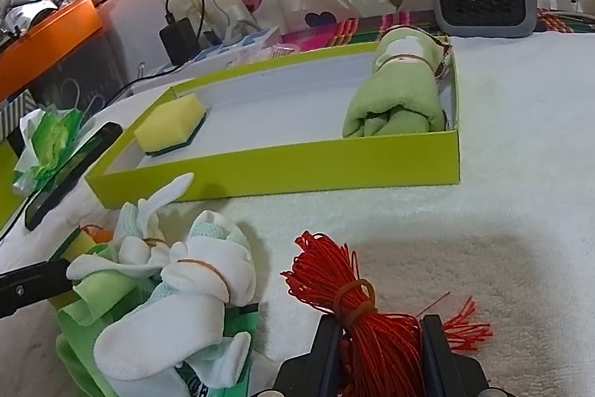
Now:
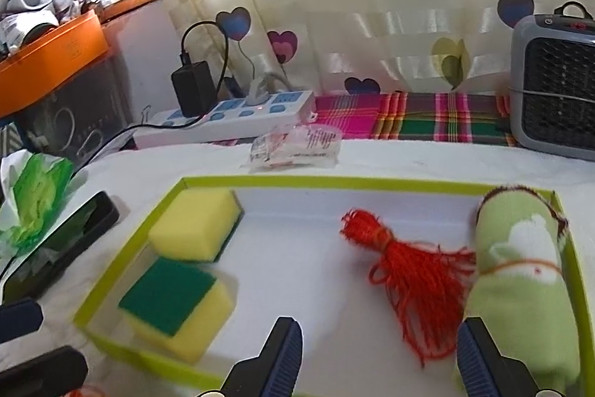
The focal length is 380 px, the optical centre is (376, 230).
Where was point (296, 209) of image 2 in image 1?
[256, 89]
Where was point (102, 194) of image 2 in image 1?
[104, 127]
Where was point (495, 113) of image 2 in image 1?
[432, 20]
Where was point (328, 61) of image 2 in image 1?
[289, 1]
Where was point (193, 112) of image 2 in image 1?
[180, 61]
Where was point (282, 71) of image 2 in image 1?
[252, 18]
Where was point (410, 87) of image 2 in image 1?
[361, 14]
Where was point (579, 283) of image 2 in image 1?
[453, 74]
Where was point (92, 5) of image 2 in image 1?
out of view
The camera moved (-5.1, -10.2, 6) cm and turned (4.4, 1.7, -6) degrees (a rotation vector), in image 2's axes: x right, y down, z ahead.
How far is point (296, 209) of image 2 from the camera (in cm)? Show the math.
Match in image 1: (256, 89)
Lens distortion: too large to triangulate
Estimated depth ~ 26.9 cm
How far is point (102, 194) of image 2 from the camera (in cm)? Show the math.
Match in image 1: (104, 127)
Lens distortion: too large to triangulate
Estimated depth ~ 31.1 cm
